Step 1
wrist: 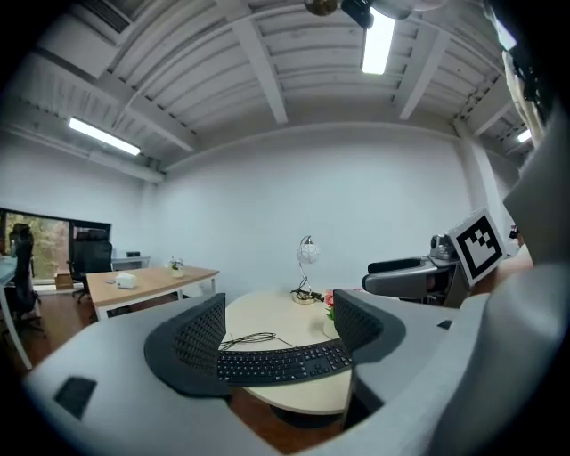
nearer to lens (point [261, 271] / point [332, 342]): point [332, 342]
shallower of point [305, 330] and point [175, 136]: point [305, 330]
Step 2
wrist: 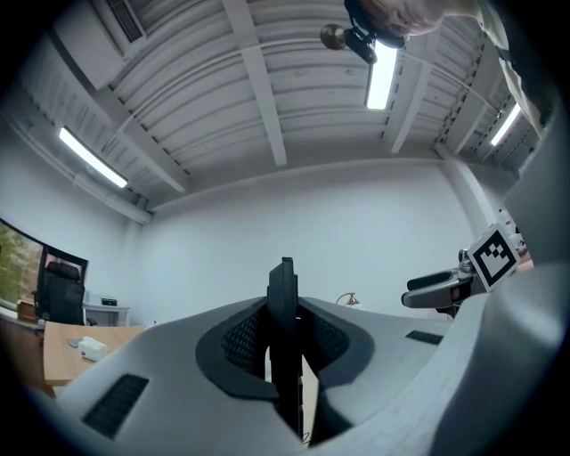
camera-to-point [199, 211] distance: 1.9 meters
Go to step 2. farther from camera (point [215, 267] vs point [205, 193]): point [205, 193]
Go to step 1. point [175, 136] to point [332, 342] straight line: 3.0 meters
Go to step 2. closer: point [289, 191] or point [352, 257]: point [352, 257]
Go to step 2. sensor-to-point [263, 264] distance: 1.5 meters
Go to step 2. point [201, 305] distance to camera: 1.4 meters
